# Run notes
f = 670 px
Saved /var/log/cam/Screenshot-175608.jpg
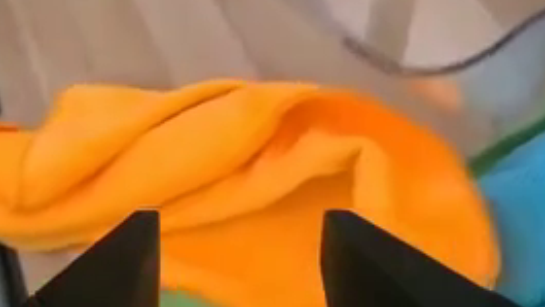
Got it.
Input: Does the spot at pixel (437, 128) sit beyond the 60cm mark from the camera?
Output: no
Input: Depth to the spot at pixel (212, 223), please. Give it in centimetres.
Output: 33.6
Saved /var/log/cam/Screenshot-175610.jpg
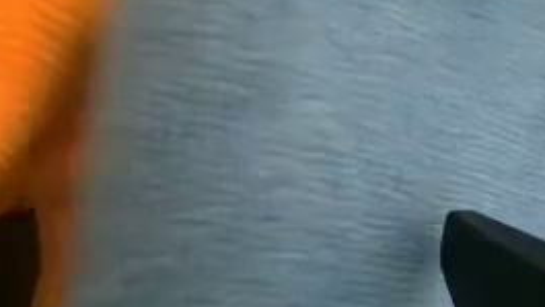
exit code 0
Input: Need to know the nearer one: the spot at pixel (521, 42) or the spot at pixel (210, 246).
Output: spot at pixel (210, 246)
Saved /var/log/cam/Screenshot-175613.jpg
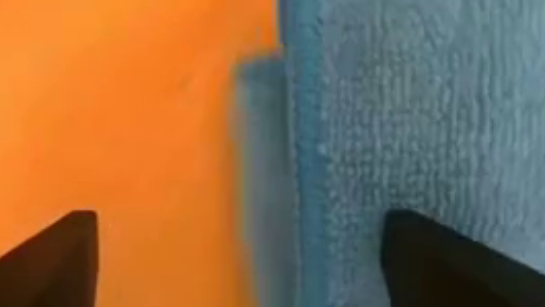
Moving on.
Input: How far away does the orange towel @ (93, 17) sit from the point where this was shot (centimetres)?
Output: 13.2
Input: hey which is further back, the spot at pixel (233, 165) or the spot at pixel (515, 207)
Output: spot at pixel (233, 165)
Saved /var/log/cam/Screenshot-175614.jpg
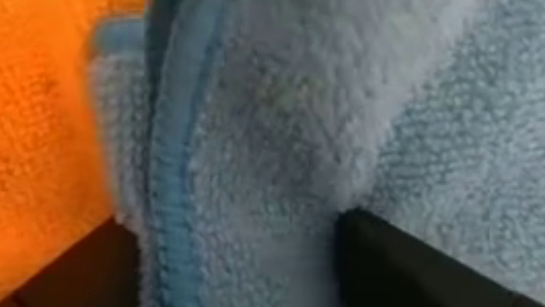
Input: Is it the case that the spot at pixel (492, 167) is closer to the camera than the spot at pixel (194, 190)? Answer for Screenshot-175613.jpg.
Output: yes
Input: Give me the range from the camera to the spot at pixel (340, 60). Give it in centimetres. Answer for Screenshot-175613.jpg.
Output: 10.9
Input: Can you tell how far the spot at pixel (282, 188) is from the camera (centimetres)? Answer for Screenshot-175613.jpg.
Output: 12.9
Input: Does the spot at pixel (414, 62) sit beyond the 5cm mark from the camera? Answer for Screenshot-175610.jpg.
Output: yes
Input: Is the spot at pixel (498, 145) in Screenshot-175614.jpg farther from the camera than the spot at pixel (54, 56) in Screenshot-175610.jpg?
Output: yes
